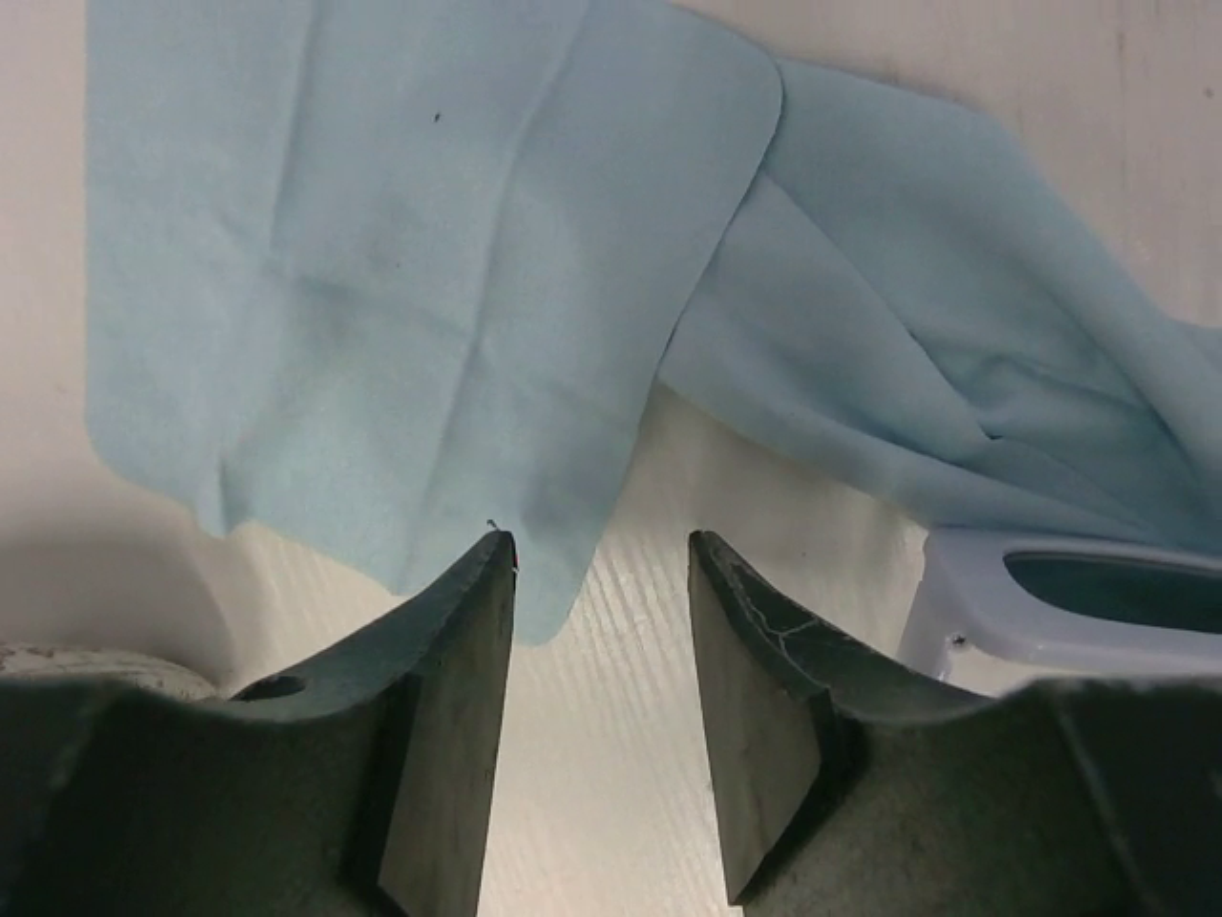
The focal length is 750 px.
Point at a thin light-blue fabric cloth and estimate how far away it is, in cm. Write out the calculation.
Location: (409, 239)
Edge pixels: (88, 319), (1169, 319)
Apparent size = 1169 − 88 = 1081 px
Actual size ≈ 21.8 cm
Distance from the camera = focal length × actual size ÷ apparent size = 750 × 21.8 ÷ 1081 = 15.1 cm
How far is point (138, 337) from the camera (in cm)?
17.2
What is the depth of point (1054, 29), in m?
0.113
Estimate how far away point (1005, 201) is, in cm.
11.5
